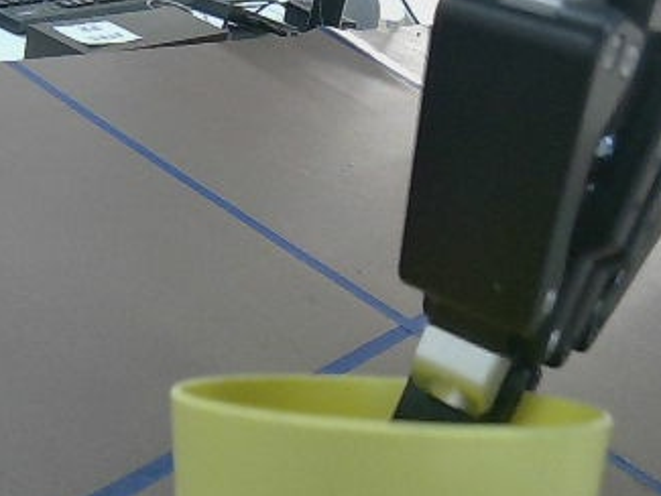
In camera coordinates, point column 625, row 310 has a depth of 67 cm.
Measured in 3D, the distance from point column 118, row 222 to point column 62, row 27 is 43 cm.
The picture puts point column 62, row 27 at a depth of 93 cm.
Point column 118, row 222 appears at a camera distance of 58 cm.
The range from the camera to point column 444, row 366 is 22 cm.
